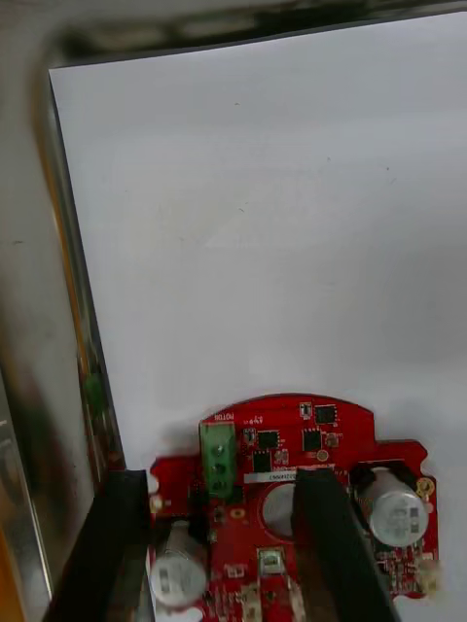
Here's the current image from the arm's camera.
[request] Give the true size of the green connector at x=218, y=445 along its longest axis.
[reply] 0.021 meters
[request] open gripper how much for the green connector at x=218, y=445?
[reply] 0.010 meters
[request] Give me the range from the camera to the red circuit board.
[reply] 0.121 meters
